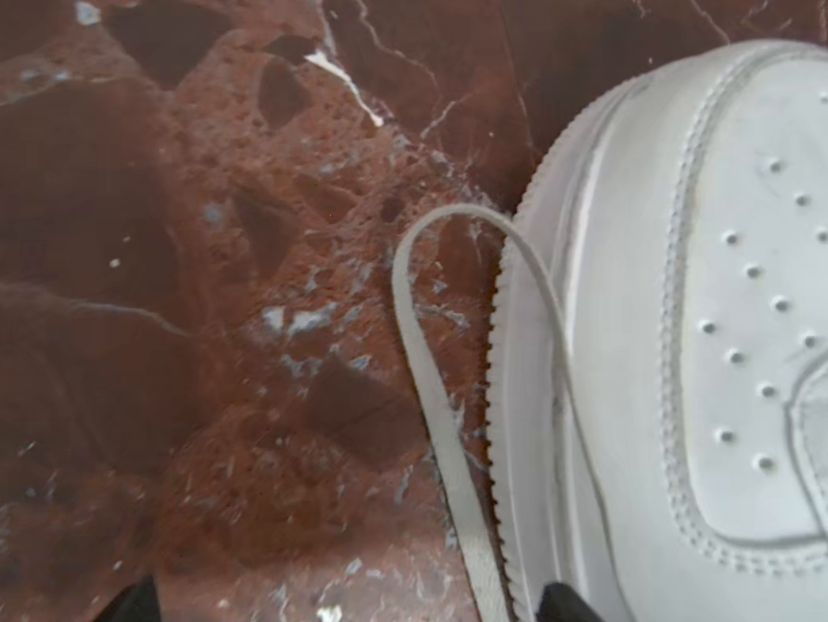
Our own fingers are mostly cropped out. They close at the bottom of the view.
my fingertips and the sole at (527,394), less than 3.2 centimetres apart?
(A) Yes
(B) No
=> B
